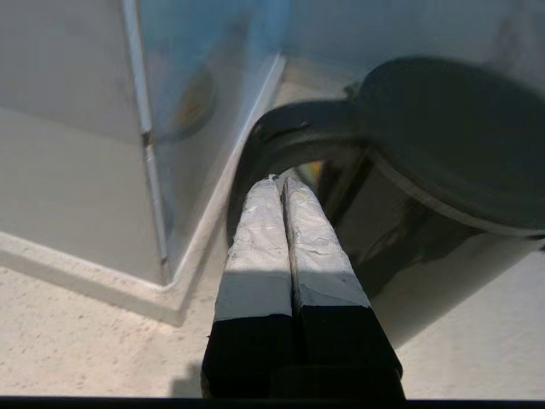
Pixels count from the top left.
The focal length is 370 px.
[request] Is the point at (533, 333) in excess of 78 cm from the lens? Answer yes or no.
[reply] no
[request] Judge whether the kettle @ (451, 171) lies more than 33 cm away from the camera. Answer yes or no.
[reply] no
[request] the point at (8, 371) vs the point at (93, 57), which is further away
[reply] The point at (8, 371) is further away.
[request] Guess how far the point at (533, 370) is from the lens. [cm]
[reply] About 34.2 cm.
